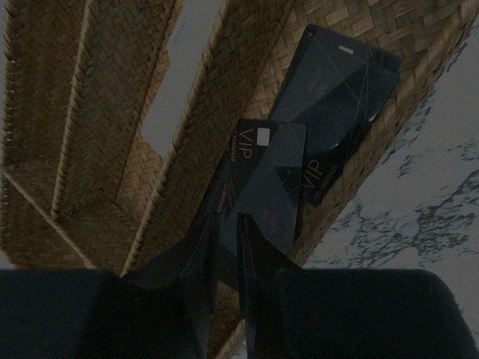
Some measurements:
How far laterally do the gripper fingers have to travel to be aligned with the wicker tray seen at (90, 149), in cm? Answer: left: 10.8 cm
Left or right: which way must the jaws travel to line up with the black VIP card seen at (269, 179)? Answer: right
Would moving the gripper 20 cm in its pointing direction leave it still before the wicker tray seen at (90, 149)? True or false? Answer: false
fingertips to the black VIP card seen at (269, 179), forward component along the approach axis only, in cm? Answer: roughly 4.4 cm
